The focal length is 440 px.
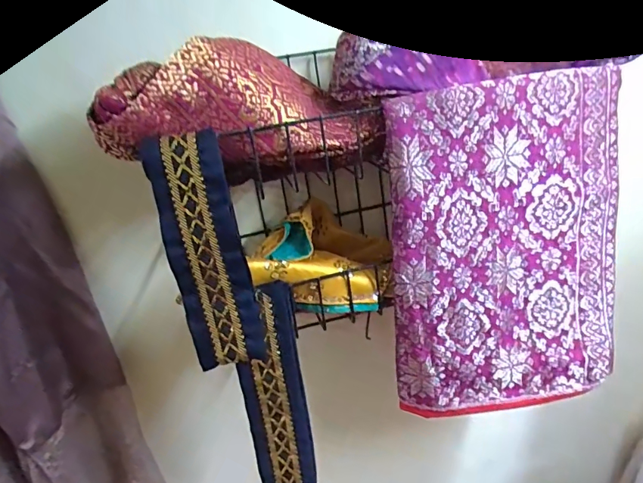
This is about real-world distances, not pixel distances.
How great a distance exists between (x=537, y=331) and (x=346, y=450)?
0.330 meters

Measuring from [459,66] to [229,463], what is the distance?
51.1cm

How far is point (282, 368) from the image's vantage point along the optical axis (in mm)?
351

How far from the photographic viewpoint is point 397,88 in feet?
1.112

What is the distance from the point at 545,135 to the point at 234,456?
49.5 centimetres

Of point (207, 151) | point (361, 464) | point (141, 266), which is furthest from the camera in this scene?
point (361, 464)

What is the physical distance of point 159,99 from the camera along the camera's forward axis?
29.6cm

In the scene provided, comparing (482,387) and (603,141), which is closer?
(603,141)

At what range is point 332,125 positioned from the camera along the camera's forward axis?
35.3 cm

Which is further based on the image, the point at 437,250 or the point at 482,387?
the point at 482,387

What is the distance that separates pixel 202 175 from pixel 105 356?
23.1 centimetres

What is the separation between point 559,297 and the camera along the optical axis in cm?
40.1

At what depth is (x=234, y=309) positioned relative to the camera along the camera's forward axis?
0.321 metres

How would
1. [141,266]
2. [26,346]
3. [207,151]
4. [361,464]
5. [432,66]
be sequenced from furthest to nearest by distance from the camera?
[361,464]
[141,266]
[26,346]
[432,66]
[207,151]

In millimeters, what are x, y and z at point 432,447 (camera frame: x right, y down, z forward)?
(159, 294, 624)

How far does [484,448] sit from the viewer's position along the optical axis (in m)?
0.632

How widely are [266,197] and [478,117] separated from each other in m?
0.205

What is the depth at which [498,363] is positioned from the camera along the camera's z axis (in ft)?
1.326

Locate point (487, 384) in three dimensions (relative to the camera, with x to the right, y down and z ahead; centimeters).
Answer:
(15.6, 13.4, 40.9)

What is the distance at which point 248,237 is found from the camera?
44.9 cm

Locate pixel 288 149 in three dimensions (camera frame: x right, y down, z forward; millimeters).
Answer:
(-25, -69, 327)

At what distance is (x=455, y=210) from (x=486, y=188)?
0.102 feet

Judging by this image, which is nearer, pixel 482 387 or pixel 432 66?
pixel 432 66
